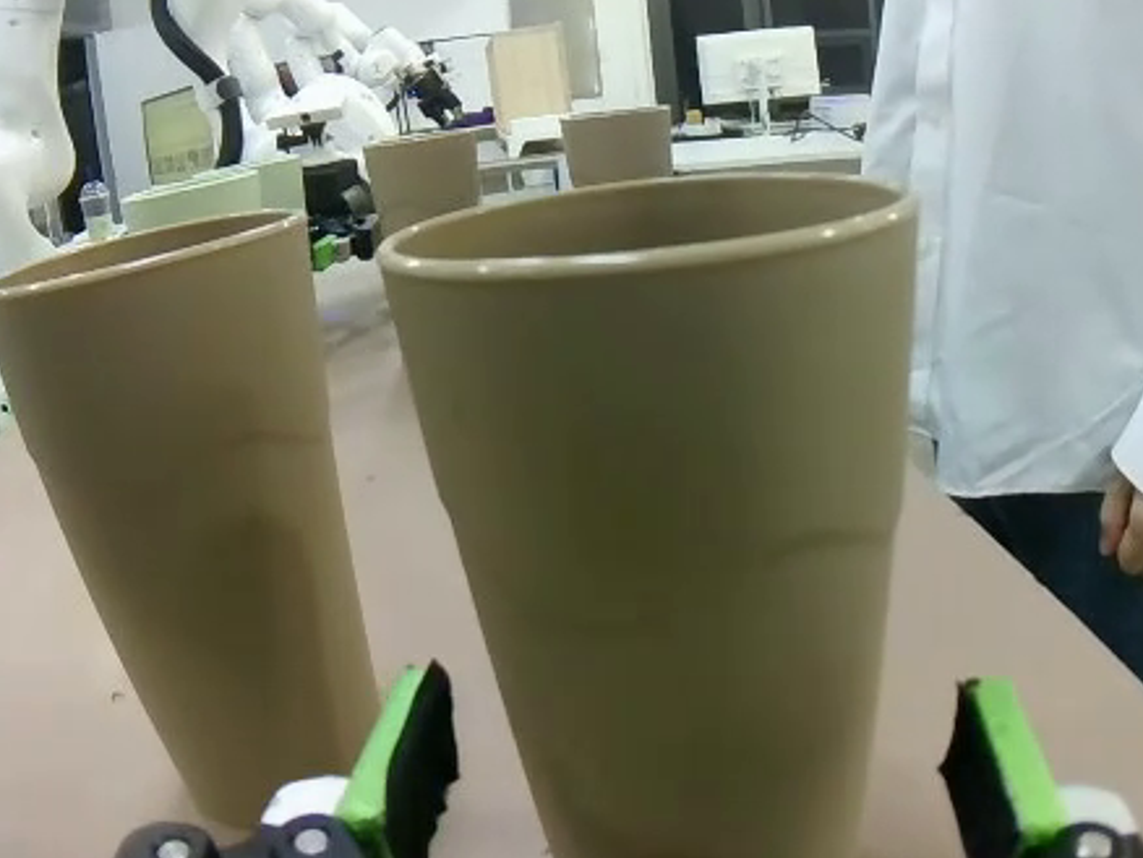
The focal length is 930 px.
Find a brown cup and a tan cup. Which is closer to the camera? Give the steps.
Brown cup: at (617, 147), depth ≈ 67.4 cm
Tan cup: at (157, 355), depth ≈ 18.1 cm
Compare the depths: 18.1 < 67.4
Closer to the camera: tan cup
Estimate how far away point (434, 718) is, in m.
0.127
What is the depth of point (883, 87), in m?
0.688
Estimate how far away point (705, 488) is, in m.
0.126
